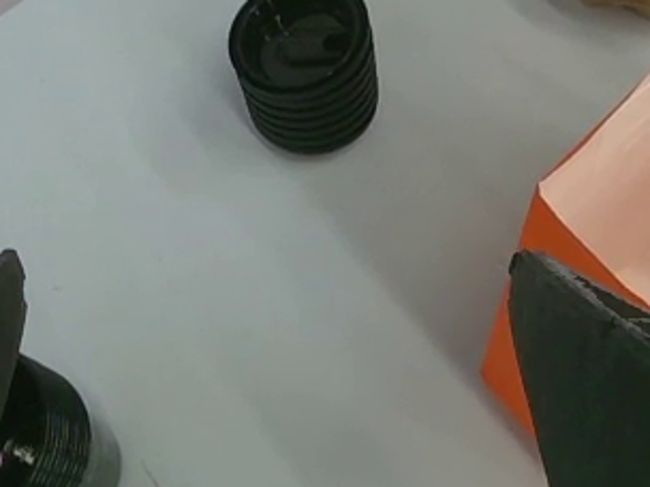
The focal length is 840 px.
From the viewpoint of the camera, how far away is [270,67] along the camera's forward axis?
0.531 m

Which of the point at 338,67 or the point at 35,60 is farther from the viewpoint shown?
the point at 35,60

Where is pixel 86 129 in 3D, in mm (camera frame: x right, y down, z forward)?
(-177, -85, 606)

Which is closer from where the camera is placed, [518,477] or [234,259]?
[518,477]

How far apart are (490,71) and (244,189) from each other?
0.191 meters

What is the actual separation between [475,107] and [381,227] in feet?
0.358

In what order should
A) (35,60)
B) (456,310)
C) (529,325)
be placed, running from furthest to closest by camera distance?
(35,60), (456,310), (529,325)

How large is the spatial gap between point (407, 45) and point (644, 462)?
0.527 m

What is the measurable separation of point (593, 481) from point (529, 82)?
1.622 ft

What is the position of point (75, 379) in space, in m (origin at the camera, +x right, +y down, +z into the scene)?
(-0.160, 0.087, 0.534)

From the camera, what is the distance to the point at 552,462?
0.437 ft

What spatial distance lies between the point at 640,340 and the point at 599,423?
0.049ft

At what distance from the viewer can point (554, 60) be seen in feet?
1.911

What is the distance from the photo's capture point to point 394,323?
20.70 inches

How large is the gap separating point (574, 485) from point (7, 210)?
0.535m

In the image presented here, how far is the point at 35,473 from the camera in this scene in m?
0.386

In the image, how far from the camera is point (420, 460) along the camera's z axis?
49.5 centimetres

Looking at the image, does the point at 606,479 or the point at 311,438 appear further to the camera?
the point at 311,438

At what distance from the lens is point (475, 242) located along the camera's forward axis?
0.539 m

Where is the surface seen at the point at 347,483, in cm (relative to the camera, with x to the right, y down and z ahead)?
(1.2, 13.7, 49.3)

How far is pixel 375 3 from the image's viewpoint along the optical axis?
24.33 inches

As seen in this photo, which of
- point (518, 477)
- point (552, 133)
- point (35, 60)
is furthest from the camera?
point (35, 60)

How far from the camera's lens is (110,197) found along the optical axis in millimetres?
581
